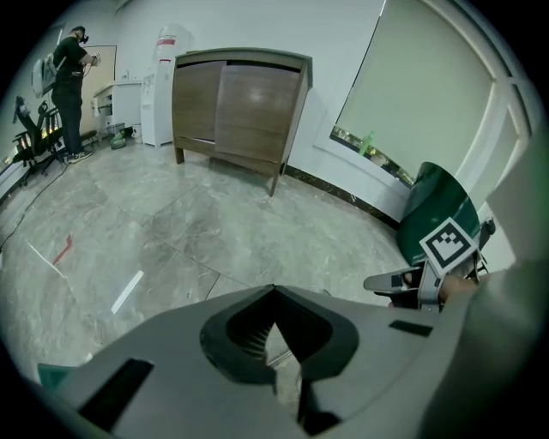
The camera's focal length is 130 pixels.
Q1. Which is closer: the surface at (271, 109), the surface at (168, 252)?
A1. The surface at (168, 252)

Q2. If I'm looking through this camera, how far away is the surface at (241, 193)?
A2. ~764 mm

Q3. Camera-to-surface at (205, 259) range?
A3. ~421 mm

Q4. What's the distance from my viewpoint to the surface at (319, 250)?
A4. ~613 mm

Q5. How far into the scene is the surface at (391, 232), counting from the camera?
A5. ~1060 mm

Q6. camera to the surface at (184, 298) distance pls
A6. ~308 mm

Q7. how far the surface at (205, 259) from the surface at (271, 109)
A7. ~711 mm

